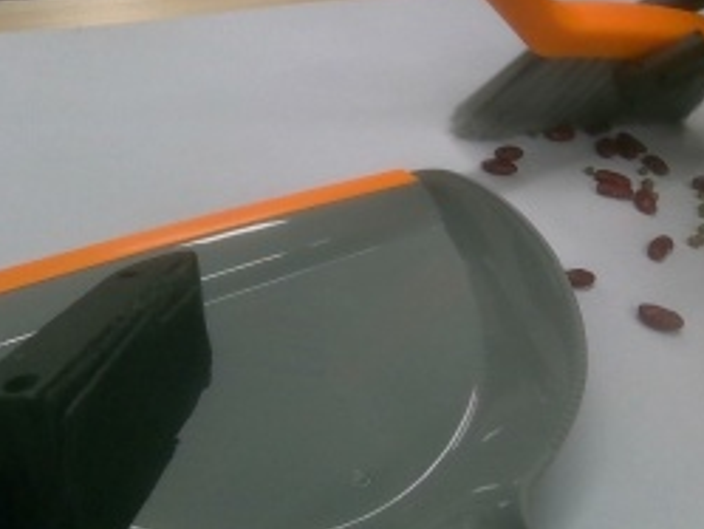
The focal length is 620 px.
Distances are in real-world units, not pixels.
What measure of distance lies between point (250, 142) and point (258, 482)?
0.526 ft

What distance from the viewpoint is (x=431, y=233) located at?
23.7 centimetres

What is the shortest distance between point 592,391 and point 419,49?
0.794 ft

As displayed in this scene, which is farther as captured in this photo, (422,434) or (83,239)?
(83,239)

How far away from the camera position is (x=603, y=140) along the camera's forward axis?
0.30m

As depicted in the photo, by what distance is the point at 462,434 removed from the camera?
17.8 centimetres

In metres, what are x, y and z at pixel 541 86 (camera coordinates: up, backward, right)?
(0.085, -0.282, 0.091)

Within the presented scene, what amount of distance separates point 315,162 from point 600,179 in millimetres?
133

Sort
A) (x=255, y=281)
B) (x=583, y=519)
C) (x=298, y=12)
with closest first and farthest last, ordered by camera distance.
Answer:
(x=583, y=519), (x=255, y=281), (x=298, y=12)

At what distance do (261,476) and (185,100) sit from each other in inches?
7.77

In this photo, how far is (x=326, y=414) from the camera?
17.9 centimetres

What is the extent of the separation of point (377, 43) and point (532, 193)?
0.15m

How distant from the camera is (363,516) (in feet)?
0.52

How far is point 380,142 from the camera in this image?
0.940 feet

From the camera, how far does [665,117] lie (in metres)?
0.32

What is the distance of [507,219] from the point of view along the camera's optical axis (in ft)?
0.70

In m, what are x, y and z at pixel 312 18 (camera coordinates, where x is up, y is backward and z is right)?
(0.153, -0.379, -0.024)

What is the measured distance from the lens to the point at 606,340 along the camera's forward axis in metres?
0.21

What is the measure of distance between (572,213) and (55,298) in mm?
198

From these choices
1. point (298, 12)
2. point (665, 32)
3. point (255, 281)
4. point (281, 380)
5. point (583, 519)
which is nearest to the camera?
point (583, 519)

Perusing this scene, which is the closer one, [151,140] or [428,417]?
[428,417]

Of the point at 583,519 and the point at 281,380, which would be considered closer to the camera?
the point at 583,519

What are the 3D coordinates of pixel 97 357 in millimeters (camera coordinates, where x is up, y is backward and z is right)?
(-9, -66, -26)
